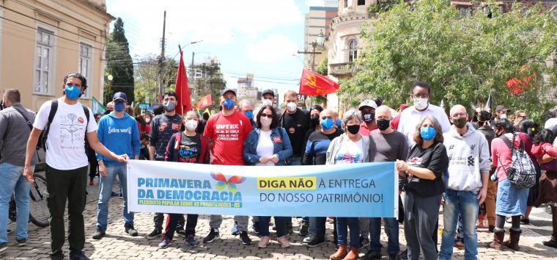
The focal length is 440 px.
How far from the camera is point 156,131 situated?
7012 millimetres

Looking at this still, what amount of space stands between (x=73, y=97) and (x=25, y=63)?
14.4 metres

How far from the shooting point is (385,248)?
250 inches

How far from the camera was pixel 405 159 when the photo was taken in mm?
5492

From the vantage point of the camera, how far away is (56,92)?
64.4ft

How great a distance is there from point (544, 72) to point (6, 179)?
1691 cm

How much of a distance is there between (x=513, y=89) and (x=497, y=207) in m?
11.0

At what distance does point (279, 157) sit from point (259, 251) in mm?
1337

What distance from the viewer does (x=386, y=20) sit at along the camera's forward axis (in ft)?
57.6

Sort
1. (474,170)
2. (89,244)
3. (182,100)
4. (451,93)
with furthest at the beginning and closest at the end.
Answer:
(451,93) → (182,100) → (89,244) → (474,170)

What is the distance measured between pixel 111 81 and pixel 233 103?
57.2m

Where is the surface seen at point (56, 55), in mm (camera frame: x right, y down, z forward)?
(-9889, -3318, 19422)

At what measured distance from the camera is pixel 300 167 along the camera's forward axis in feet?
19.0

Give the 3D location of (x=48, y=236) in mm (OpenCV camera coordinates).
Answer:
(-3424, 1573, 6469)

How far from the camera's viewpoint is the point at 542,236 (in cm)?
757

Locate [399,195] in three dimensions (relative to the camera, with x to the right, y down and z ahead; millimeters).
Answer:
(1563, 850, 5645)

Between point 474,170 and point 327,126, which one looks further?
point 327,126

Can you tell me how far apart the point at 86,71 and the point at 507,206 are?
2151cm

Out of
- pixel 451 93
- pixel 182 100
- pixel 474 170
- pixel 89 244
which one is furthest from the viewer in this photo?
pixel 451 93

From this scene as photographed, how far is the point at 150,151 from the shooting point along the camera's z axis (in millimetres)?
7027

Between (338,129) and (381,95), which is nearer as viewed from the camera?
(338,129)

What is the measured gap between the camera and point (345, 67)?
44281mm

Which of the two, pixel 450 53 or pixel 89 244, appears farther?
pixel 450 53
